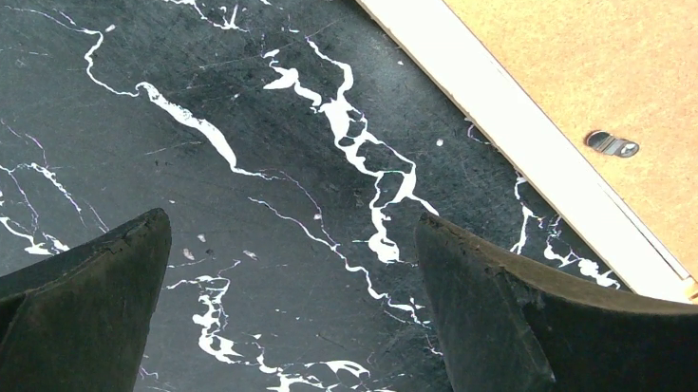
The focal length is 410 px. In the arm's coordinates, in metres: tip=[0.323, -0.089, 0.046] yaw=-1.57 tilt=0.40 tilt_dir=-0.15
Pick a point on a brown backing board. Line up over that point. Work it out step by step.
Brown backing board: at (582, 8)
Going straight down, the gripper lands at: (287, 179)
Offset right in the picture ~ 0.100 m
Offset up in the picture ~ 0.069 m
Picture right, in the arm's axes = (cos(yaw), sin(yaw)) = (cos(-1.57), sin(-1.57)) = (0.001, -1.000)
Picture up, in the arm's axes = (-sin(yaw), cos(yaw)) = (1.000, 0.001)
Move = offset right * picture right + offset up * picture up = 0.100 * (0.001, -1.000) + 0.069 * (1.000, 0.001) = (0.069, -0.100) m
New position = tip + move = (0.323, -0.089) + (0.069, -0.100) = (0.392, -0.189) m
Length of the move = sqrt(0.069**2 + (-0.100)**2) = 0.121 m
Lined up to begin with (within 0.02 m)? 0.121 >= 0.02, so no
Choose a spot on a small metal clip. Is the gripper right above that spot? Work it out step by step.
Small metal clip: at (608, 144)
Going straight down, the gripper lands at: (287, 179)
Offset right in the picture ~ 0.128 m
Offset up in the picture ~ 0.018 m
Picture right, in the arm's axes = (cos(yaw), sin(yaw)) = (cos(-1.57), sin(-1.57)) = (0.001, -1.000)
Picture up, in the arm's axes = (-sin(yaw), cos(yaw)) = (1.000, 0.001)
Move = offset right * picture right + offset up * picture up = 0.128 * (0.001, -1.000) + 0.018 * (1.000, 0.001) = (0.018, -0.128) m
New position = tip + move = (0.323, -0.089) + (0.018, -0.128) = (0.341, -0.217) m
Length of the move = sqrt(0.018**2 + (-0.128)**2) = 0.129 m
Lined up (within 0.02 m)? 0.129 >= 0.02, so no
